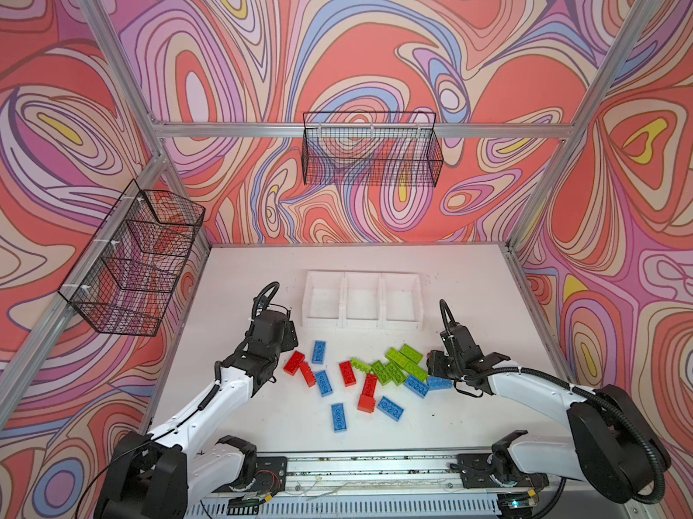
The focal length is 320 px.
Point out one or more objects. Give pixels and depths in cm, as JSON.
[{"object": "green lego left small", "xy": [365, 369], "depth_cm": 89.6}, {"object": "blue lego", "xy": [319, 348], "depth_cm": 94.3}, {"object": "blue lego", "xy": [325, 387], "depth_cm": 86.1}, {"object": "blue lego", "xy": [339, 415], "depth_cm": 81.8}, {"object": "red lego", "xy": [368, 398], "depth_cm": 84.2}, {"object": "blue lego", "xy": [386, 405], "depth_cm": 83.5}]
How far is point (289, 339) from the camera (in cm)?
78.7
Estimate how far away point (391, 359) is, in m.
0.922
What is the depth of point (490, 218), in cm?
120.5
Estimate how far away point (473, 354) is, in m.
0.711
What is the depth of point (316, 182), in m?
1.090
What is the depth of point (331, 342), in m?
0.972
